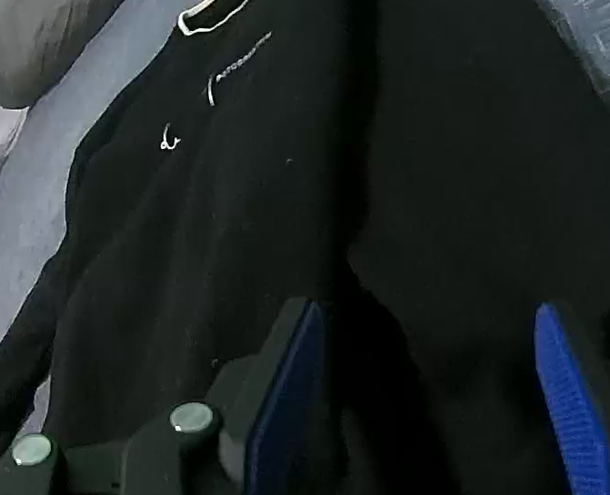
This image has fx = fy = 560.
The distance from the camera to the black sweater located at 342,111 comes out to 22 centimetres.
The distance from the camera to the surface at 389,232 comes out to 19 centimetres.
The distance from the camera to the surface at 517,223 comes out to 15 centimetres.
